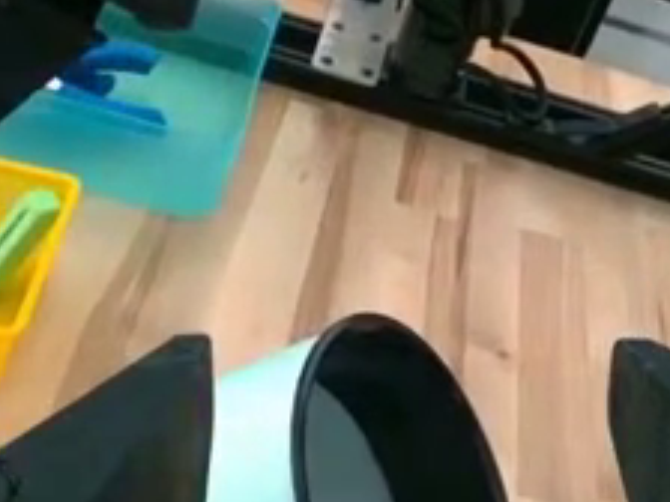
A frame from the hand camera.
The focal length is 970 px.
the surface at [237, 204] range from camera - 59.9 cm
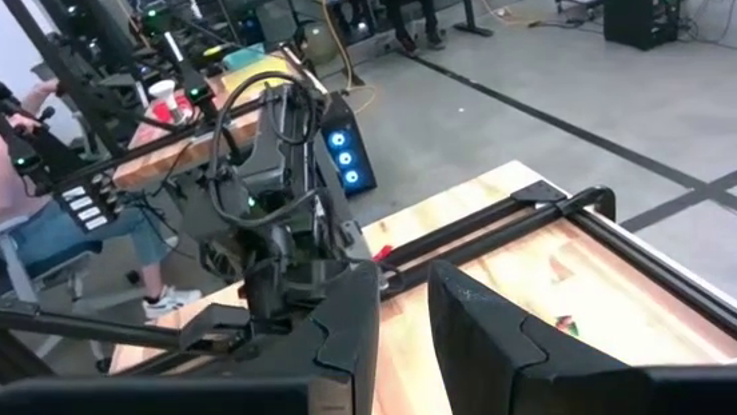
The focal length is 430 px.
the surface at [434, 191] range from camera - 232.5 cm
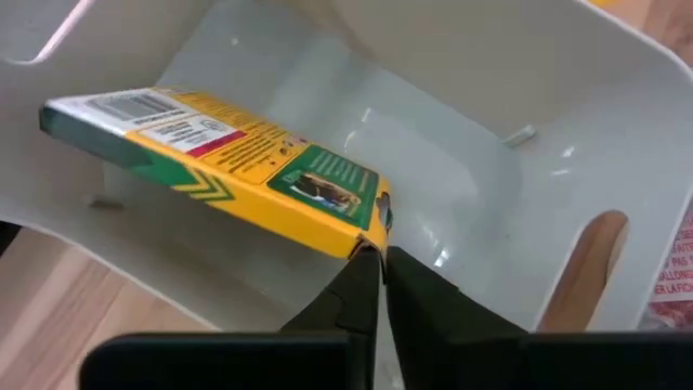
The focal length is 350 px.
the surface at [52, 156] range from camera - 12.4 cm
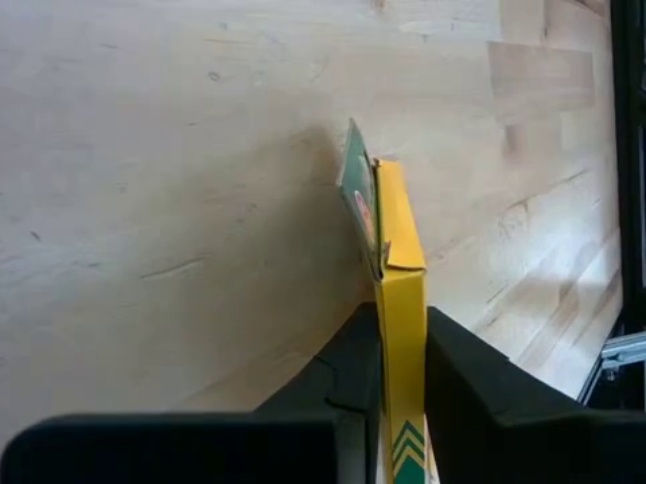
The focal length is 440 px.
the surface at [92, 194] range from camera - 9.0 cm
